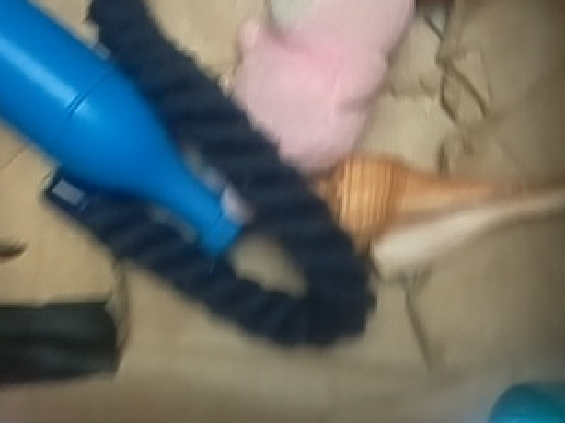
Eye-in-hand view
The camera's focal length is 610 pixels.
[INFO] camera range to point [451, 354]: 0.189 m
[INFO] point [451, 354]–point [413, 337] distance: 0.013 m
[INFO] camera depth of point [265, 107]: 0.167 m
